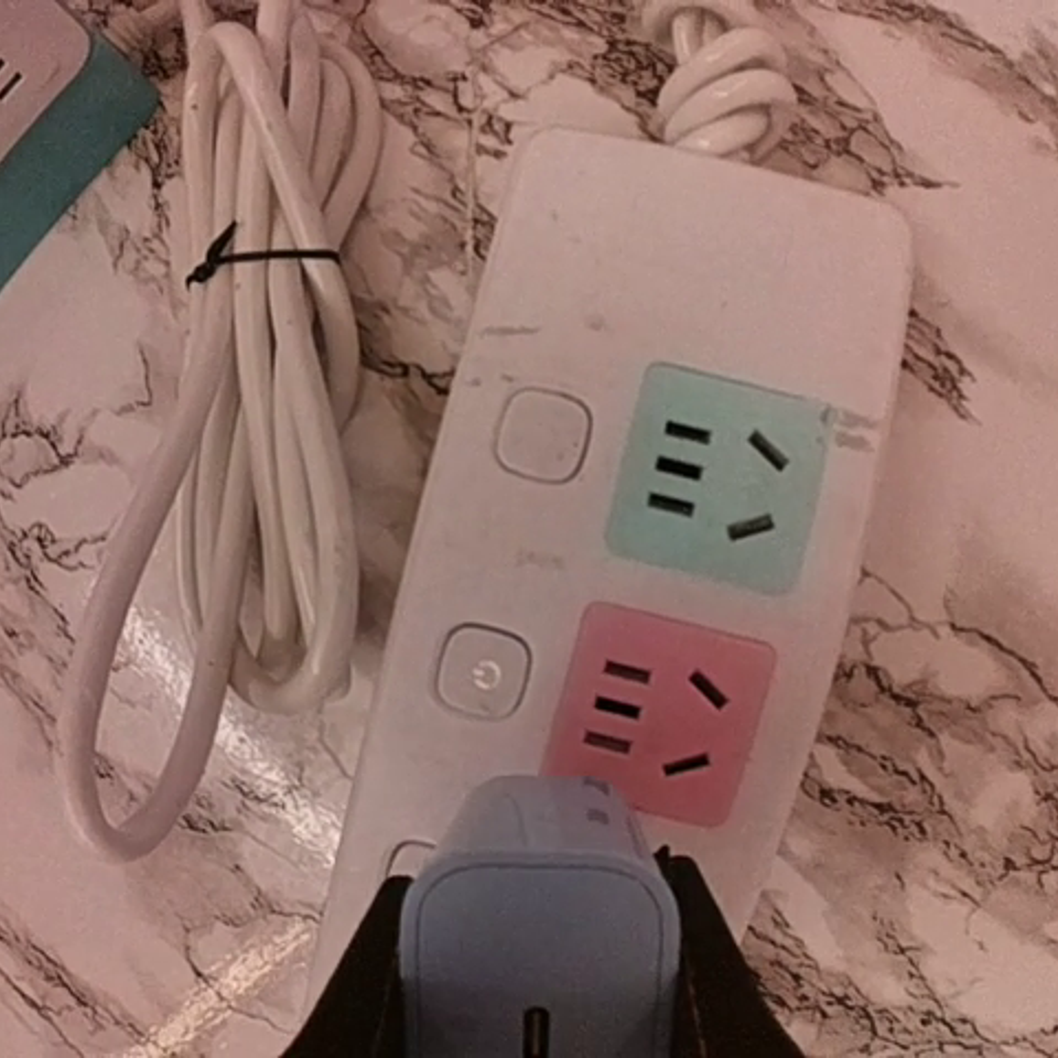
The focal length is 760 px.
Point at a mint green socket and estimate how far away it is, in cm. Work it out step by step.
Pixel: (724, 474)
Edges: (694, 577), (745, 383)
Apparent size = √((745 − 694)² + (577 − 383)²) = 201 px
True size ≈ 3.4 cm
Distance = focal length × true size ÷ apparent size = 760 × 3.4 ÷ 201 = 12.9 cm
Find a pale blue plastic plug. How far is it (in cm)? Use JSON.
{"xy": [536, 922], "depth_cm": 7.0}
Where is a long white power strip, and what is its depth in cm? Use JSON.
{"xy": [702, 265], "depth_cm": 12.6}
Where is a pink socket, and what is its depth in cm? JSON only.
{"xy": [664, 717], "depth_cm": 12.4}
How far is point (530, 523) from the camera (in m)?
0.13
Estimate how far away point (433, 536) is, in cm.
13.1
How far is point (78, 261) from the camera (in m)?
0.18
